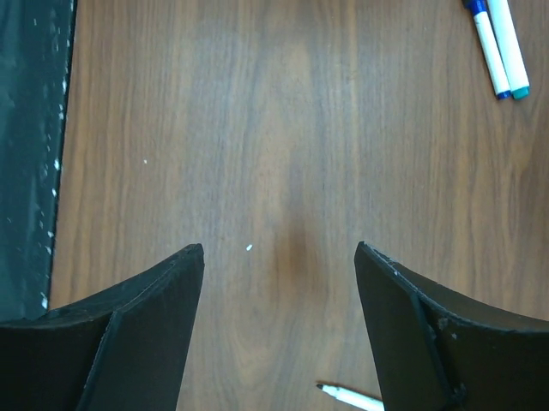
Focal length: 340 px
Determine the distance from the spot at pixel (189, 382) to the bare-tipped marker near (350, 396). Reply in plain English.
Between the spot at pixel (189, 382) and the bare-tipped marker near (350, 396), the distance is 130 millimetres.

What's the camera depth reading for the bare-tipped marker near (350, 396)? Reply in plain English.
The bare-tipped marker near (350, 396) has a depth from the camera of 263 millimetres.

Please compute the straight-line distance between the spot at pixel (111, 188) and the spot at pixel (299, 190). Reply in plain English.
The estimated distance from the spot at pixel (299, 190) to the spot at pixel (111, 188) is 155 millimetres.

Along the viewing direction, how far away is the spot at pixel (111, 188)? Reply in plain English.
The camera sees the spot at pixel (111, 188) at a depth of 277 millimetres.

